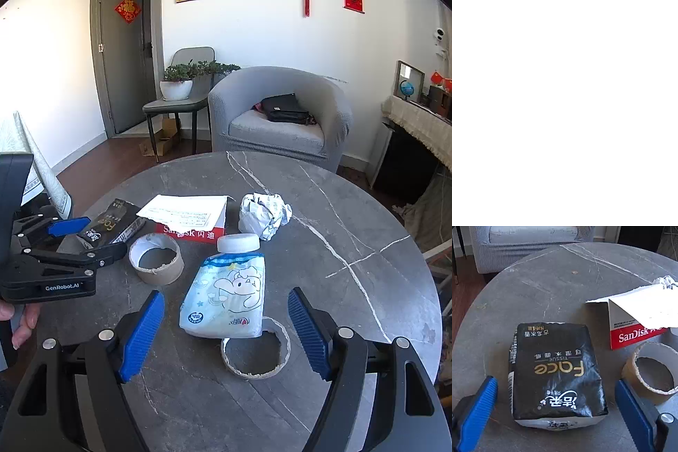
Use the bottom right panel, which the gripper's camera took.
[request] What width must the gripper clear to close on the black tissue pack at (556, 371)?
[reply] 5.7 cm.
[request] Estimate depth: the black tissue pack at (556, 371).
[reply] 10.9 cm.
